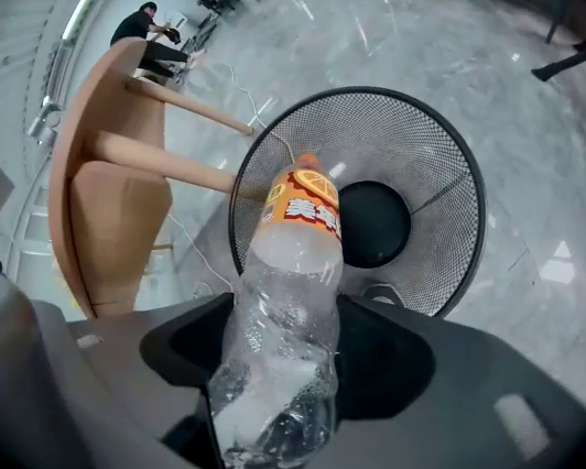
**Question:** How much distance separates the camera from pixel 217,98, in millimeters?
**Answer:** 730 mm

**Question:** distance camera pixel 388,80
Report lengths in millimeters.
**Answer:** 306 mm

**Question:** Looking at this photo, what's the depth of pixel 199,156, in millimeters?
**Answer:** 755 mm

